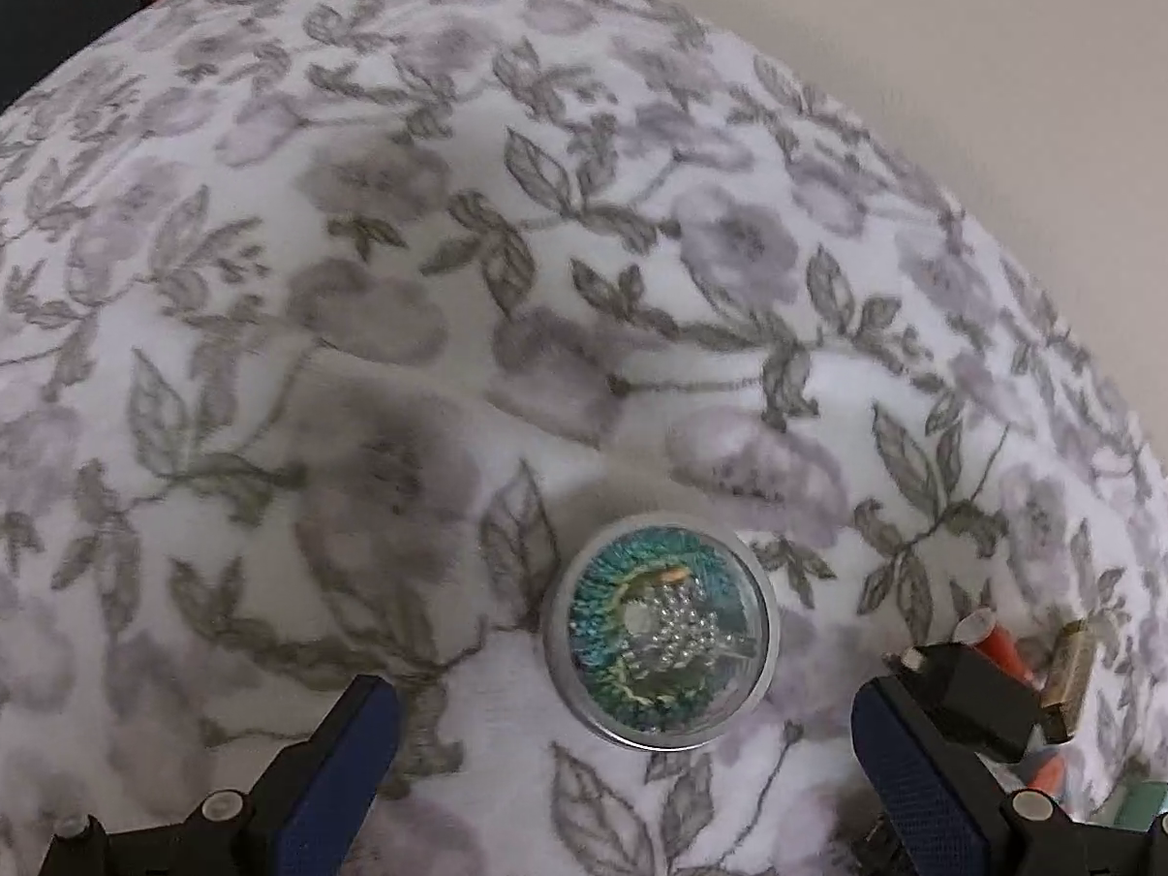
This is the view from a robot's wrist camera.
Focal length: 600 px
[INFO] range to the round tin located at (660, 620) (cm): 16.9
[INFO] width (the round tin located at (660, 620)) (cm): 7.1
